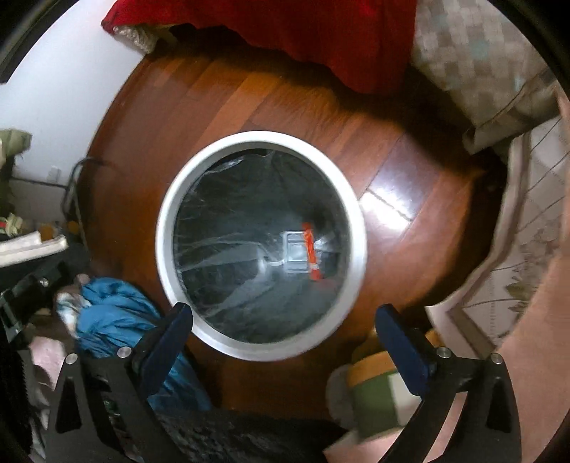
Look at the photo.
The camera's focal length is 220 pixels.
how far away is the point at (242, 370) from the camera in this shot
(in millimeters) About 490 millimeters.
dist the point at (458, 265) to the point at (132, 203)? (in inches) About 38.0 inches.
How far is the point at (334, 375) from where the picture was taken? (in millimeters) About 398 millimeters.
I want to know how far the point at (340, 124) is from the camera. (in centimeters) About 42.8 centimeters.
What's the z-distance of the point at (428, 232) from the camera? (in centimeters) About 37.0 centimeters.
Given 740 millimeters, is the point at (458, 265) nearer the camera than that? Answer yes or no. Yes.
